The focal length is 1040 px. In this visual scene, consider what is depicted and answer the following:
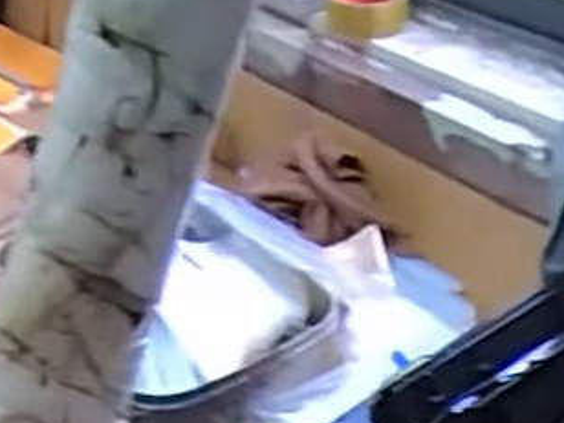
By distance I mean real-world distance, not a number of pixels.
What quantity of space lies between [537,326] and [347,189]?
348 mm

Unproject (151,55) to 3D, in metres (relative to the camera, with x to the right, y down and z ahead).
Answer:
(-0.043, -0.052, 0.352)

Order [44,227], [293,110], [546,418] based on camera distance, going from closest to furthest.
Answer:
1. [44,227]
2. [546,418]
3. [293,110]

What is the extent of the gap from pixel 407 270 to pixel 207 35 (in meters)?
0.71

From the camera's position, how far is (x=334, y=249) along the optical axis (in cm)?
103.1

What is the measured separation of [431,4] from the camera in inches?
43.40

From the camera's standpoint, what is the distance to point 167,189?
363 mm

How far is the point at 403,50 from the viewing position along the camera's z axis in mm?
1082

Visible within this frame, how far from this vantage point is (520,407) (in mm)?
671

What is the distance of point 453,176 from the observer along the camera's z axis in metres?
1.03

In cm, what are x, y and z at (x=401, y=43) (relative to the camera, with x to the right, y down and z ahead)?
(12.5, -17.7, 107.8)

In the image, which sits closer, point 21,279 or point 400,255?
point 21,279

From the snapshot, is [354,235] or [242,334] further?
[354,235]

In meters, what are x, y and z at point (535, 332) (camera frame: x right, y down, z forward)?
(0.191, 0.091, 0.772)

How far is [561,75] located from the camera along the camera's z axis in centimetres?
96.8

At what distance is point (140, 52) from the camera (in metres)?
0.35

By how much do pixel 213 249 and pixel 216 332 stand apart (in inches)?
3.42

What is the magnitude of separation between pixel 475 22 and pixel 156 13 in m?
0.79

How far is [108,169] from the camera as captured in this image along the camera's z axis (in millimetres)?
361

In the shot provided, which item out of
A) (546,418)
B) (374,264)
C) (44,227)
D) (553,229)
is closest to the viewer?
(44,227)

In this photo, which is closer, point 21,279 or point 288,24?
point 21,279

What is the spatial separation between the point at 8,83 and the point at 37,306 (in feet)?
4.01

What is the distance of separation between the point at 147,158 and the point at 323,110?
802 mm
